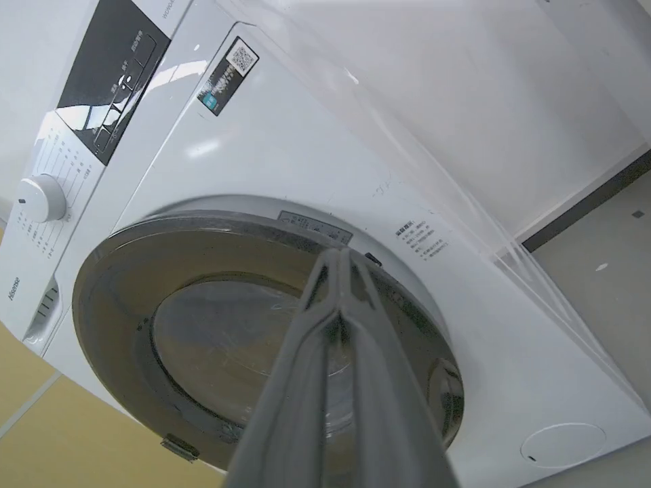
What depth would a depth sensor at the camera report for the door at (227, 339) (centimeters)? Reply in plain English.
I'd say 47.7 centimeters.
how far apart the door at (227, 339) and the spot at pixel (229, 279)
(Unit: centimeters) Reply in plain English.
I'd say 15.8 centimeters.
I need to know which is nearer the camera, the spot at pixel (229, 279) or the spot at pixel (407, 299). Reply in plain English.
Looks like the spot at pixel (407, 299).
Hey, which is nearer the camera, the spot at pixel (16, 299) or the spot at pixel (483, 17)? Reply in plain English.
Should be the spot at pixel (16, 299).
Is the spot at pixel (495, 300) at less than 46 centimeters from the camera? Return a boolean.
true
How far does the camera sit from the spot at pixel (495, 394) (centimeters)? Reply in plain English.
About 42.2 centimeters.
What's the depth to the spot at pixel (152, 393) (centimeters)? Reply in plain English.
It's roughly 50.3 centimeters from the lens.
